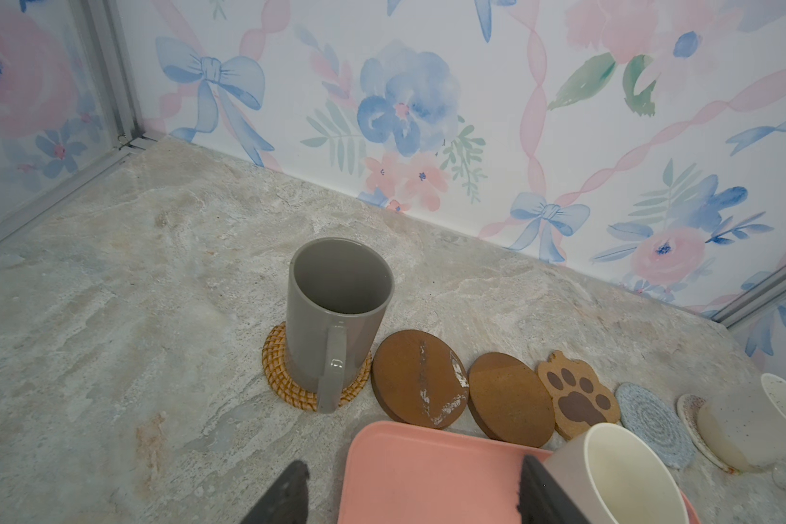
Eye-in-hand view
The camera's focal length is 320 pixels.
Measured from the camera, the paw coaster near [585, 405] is 40 centimetres away.
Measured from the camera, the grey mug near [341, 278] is 29 centimetres away.
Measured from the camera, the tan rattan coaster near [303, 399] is 29 centimetres away.
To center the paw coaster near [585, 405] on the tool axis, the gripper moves 23 centimetres to the right and 21 centimetres down.
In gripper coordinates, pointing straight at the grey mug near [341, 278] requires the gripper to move down.
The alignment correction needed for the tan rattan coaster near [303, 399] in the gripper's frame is 9 centimetres to the left and 13 centimetres down.
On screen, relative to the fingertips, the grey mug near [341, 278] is higher.
